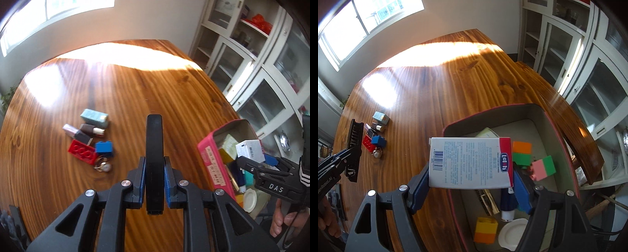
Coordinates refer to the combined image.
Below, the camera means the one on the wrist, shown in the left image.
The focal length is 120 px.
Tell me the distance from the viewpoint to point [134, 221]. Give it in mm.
Approximately 171 mm

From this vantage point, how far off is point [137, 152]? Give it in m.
Approximately 0.242 m

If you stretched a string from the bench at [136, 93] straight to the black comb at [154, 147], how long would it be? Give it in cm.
Approximately 25.2 cm

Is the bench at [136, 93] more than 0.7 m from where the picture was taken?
No

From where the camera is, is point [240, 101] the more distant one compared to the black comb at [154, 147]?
Yes

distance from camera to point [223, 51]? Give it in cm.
Approximately 83.4 cm

